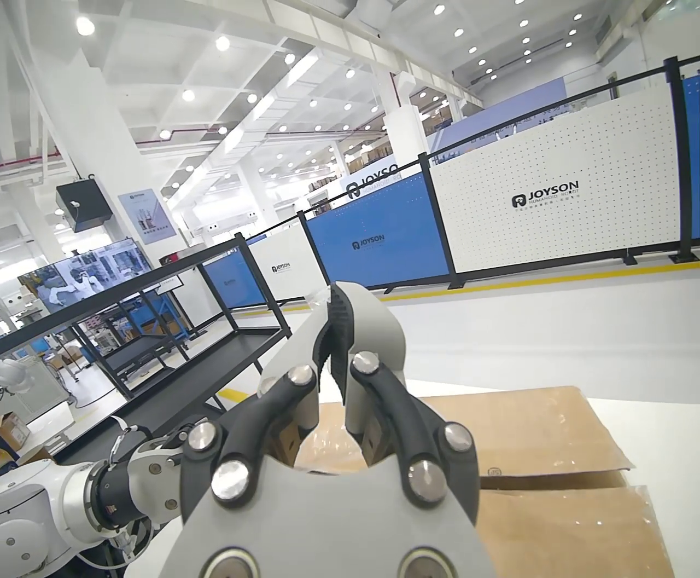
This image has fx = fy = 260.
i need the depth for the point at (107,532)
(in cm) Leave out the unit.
22.9
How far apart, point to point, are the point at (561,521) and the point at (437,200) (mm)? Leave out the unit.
2247
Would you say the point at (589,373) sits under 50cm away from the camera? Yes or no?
No
